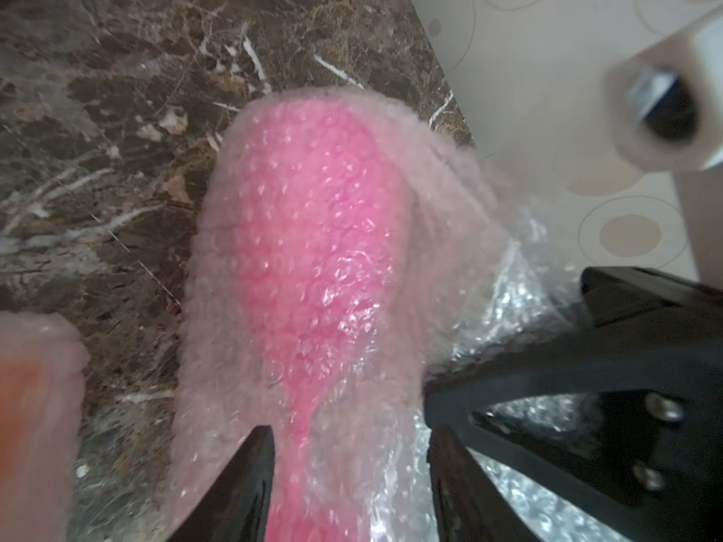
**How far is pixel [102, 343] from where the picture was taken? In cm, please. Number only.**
12.9

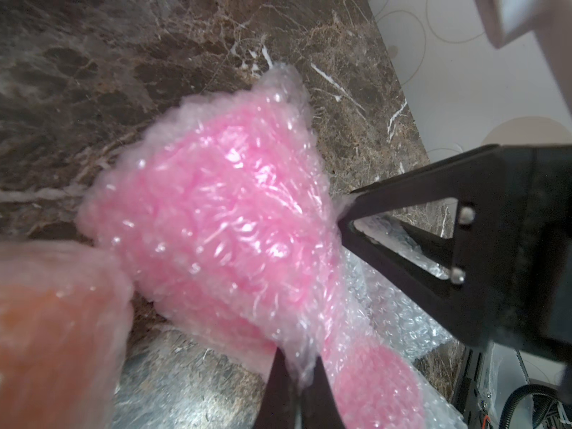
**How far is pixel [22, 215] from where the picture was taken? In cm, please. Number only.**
10.8

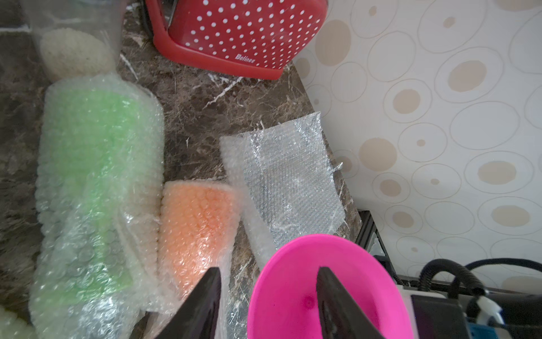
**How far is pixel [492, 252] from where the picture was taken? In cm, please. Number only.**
51.4

